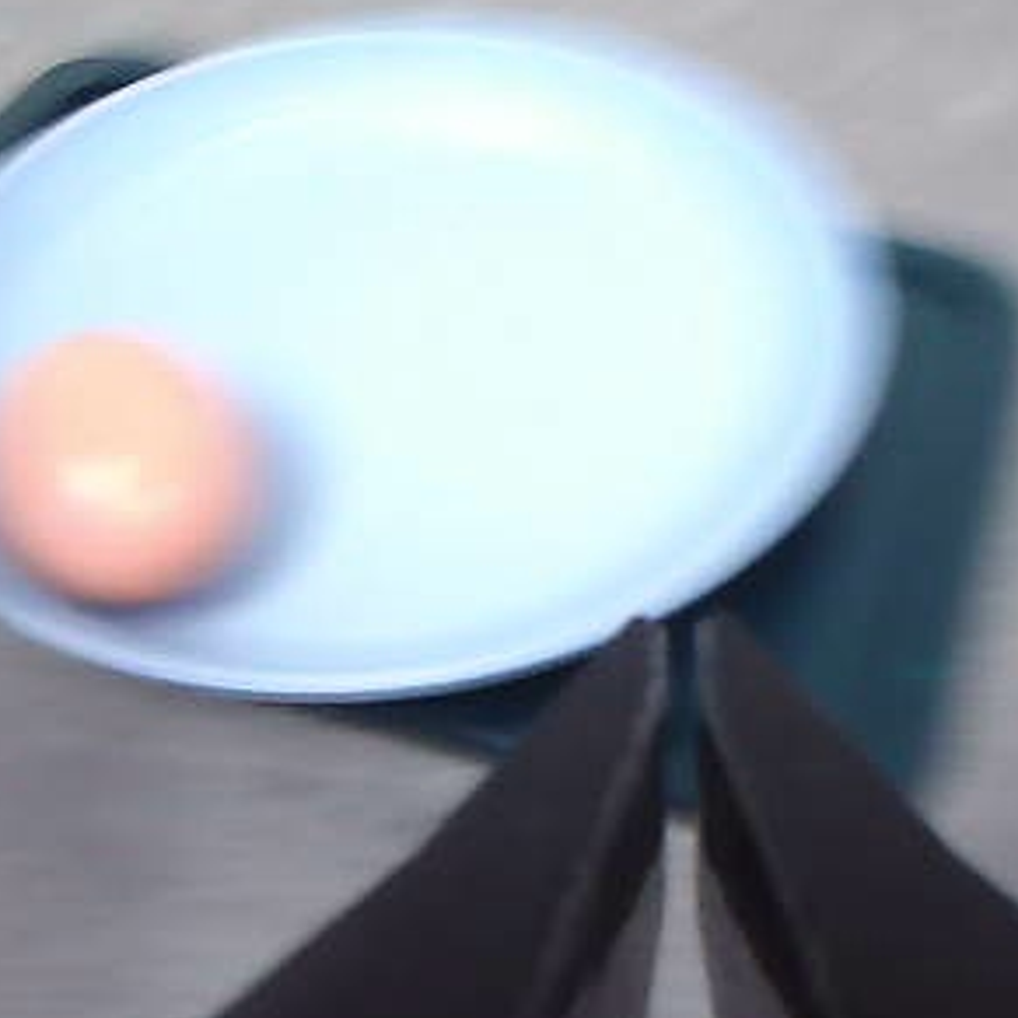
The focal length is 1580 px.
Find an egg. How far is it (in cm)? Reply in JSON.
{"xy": [120, 463], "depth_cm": 28.0}
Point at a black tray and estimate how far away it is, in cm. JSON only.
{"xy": [858, 599], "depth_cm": 31.5}
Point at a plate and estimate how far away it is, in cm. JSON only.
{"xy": [540, 306], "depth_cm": 36.2}
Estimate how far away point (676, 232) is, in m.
0.37
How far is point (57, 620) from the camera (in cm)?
26.7
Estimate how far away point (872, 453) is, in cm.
34.4
